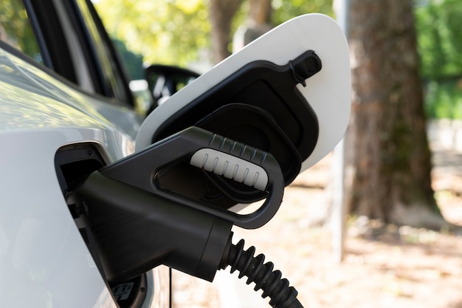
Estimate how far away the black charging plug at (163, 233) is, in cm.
112.6
